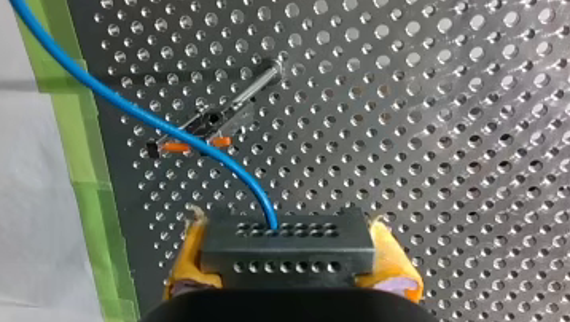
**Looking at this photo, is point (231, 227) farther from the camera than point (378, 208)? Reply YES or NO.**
NO

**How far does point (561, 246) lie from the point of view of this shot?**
0.356 meters

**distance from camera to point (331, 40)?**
0.336 meters

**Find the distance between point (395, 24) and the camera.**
0.323 meters

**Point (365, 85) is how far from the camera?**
0.343 meters

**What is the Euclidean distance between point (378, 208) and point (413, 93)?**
0.094 meters

